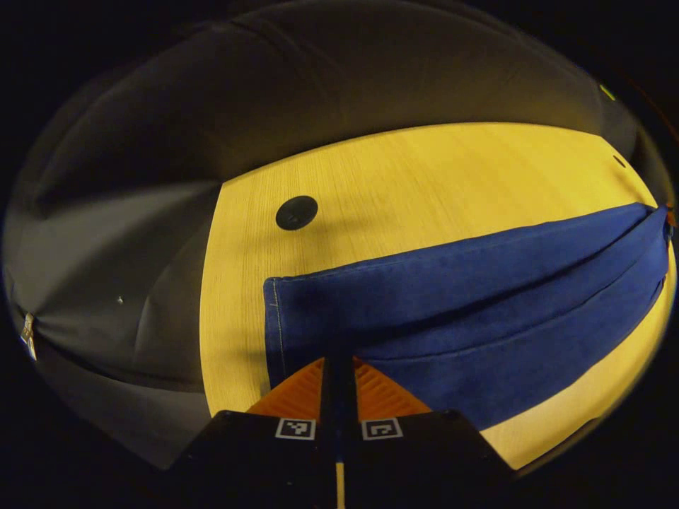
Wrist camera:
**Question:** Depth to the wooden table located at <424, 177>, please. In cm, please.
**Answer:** Roughly 26.1 centimeters

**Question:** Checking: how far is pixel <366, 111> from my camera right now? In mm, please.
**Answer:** Roughly 266 millimeters

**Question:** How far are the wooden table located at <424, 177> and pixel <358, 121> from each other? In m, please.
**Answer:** Roughly 0.142 meters

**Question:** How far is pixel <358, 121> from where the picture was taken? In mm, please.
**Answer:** Roughly 286 millimeters

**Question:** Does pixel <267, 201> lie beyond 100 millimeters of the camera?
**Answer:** Yes

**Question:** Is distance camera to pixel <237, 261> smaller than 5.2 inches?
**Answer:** No

